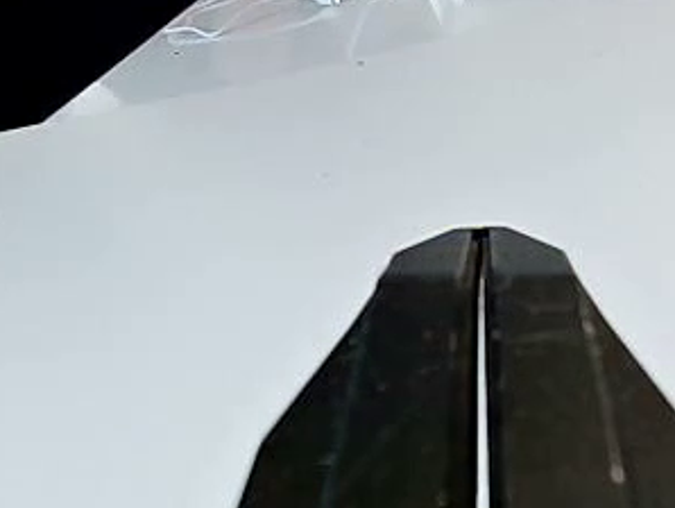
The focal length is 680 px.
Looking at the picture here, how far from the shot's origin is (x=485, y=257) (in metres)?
0.083

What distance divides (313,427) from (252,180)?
0.314m

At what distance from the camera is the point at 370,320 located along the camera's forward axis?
74mm

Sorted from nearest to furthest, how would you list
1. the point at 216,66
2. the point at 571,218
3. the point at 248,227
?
the point at 571,218 < the point at 248,227 < the point at 216,66

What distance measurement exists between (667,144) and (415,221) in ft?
0.361

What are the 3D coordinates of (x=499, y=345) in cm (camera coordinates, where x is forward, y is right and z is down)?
(6.7, 1.6, 0.9)

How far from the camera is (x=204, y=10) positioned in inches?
30.72

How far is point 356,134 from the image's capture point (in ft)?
1.222

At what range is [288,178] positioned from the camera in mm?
359

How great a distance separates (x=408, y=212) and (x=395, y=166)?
4.3 centimetres

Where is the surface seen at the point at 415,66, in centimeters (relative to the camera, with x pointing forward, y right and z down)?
(42.5, 4.9, -11.8)

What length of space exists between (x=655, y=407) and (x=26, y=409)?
0.265 meters

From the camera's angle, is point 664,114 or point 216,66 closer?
point 664,114

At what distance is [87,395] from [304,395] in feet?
0.742

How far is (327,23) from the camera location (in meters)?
0.572

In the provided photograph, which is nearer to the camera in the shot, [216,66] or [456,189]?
[456,189]

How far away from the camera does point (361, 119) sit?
387 mm

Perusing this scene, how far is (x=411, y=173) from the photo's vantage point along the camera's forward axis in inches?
12.55

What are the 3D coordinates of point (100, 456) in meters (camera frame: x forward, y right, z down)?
(0.245, -0.073, 0.064)

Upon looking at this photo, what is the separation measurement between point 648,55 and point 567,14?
0.312ft

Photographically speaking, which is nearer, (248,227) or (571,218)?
(571,218)

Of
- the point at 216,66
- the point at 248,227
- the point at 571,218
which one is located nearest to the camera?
the point at 571,218

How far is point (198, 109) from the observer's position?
1.619 ft
